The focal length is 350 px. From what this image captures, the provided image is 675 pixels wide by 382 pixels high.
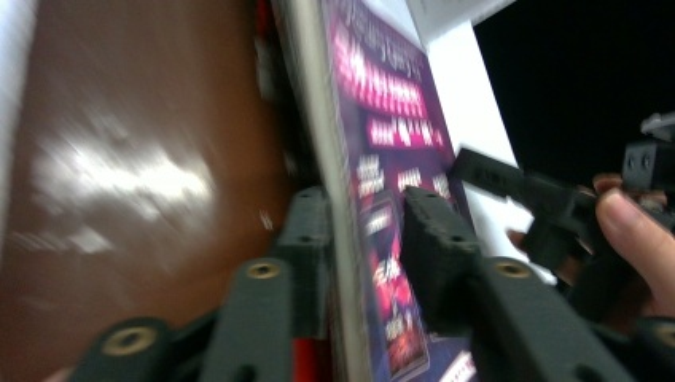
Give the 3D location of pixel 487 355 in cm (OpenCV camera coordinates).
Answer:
(2.9, 3.2, 6.6)

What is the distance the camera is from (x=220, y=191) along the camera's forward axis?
110mm

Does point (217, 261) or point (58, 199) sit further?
point (217, 261)

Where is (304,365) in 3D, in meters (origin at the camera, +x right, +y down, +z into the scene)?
(-0.009, 0.047, 0.093)

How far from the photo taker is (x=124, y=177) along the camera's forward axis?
90 millimetres

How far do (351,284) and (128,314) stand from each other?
0.06 m

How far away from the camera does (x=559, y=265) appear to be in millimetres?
212

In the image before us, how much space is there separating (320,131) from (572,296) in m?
0.20

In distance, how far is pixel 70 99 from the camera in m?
0.09

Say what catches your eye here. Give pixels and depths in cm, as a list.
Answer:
- glossy brown page [144, 175]: 9.4 cm

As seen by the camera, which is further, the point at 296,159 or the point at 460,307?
the point at 296,159

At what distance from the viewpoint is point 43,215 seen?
0.248 ft

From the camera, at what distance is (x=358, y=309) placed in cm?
9.8

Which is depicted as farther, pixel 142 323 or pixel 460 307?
pixel 460 307

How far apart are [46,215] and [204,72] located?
0.07m

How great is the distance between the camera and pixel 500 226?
0.32m

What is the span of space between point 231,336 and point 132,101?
0.259ft

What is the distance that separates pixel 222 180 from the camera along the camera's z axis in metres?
0.11
